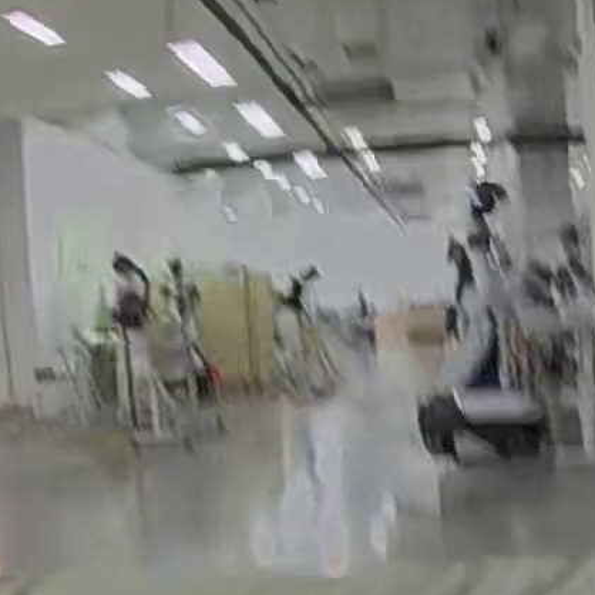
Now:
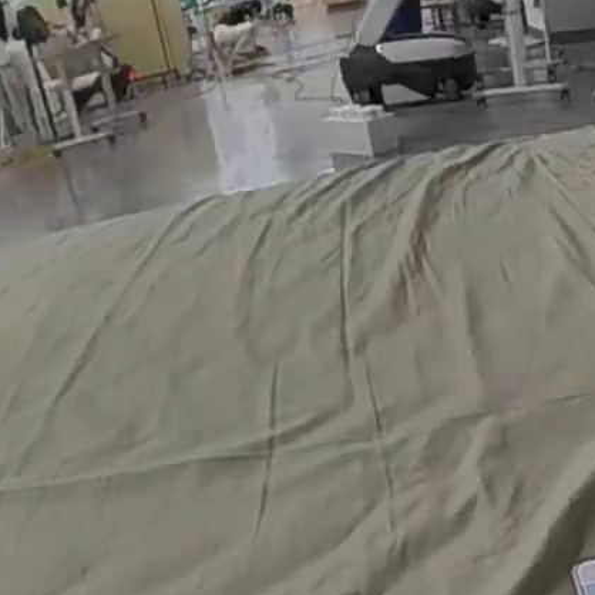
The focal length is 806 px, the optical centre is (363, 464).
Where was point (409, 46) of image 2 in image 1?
[486, 400]
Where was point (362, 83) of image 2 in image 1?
[435, 428]
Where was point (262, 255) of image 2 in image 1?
out of view
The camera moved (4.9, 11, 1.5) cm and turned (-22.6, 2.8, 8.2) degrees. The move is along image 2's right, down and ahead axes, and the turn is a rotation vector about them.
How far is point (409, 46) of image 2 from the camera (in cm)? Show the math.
In image 1: (486, 400)
Lens distortion: too large to triangulate
Depth by eye ≈ 386.5 cm
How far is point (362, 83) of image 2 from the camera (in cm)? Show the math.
In image 1: (435, 428)
Lens distortion: too large to triangulate
Depth by eye ≈ 396.8 cm
